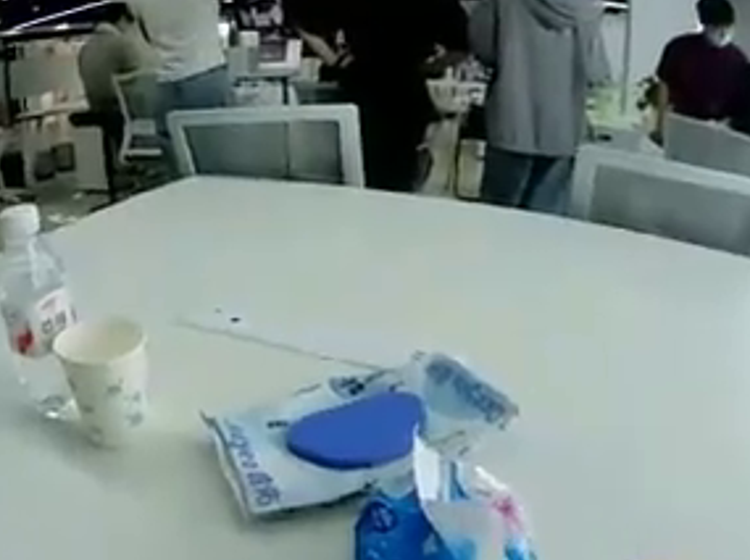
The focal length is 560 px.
Which one, the small bottle at pixel column 30, row 285 or the blue lid, is not the leftmost of the two?
Answer:
the blue lid
If the image were flipped horizontally, which would be further left, the small bottle at pixel column 30, row 285 or the blue lid?
Answer:
the blue lid
If you had to point to where the paper cup is, would you point right or left of centre?
Answer:
left
Sorting detections by x ascending, would the paper cup come before or after an object sitting exactly at the image centre?
Answer:
before
